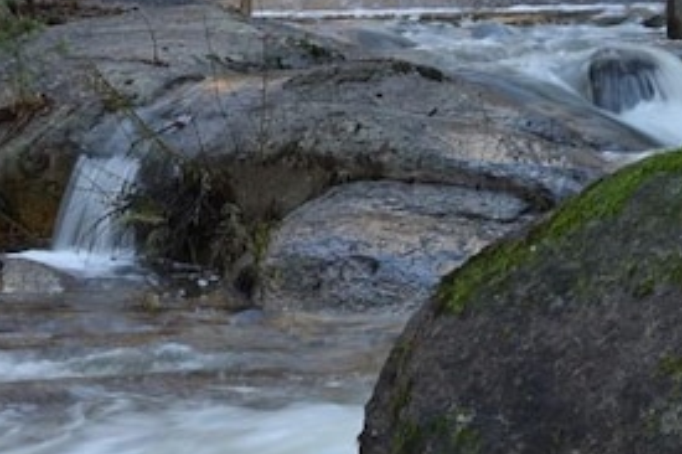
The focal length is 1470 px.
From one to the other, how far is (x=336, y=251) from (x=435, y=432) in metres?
4.13

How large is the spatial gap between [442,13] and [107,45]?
591 cm

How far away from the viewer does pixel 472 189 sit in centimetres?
731

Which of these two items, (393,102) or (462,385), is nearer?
(462,385)

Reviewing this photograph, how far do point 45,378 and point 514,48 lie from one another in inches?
287

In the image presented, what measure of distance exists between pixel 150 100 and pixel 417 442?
20.5 ft

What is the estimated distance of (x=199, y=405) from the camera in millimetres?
5169

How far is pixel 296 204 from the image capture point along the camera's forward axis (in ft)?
25.3

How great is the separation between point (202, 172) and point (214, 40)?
1.94m

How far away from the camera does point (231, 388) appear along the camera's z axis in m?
5.40

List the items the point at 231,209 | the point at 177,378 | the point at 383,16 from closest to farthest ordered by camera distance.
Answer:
the point at 177,378, the point at 231,209, the point at 383,16

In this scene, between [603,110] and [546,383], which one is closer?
[546,383]

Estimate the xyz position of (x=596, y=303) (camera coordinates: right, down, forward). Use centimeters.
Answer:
(47, 14, 275)

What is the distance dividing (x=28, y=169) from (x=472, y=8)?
754 centimetres

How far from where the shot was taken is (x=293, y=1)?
15770mm

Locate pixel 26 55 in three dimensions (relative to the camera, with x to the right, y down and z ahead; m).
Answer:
(-1.93, -1.05, 8.95)

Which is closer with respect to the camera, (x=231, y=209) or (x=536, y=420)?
(x=536, y=420)

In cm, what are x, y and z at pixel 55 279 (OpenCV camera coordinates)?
(-145, 26, 750)

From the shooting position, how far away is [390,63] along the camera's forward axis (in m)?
8.85

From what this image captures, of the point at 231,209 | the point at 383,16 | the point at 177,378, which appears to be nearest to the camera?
the point at 177,378

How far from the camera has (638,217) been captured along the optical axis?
2.88 meters

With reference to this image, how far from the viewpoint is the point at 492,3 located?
15.2 m

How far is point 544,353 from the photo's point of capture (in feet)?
8.91
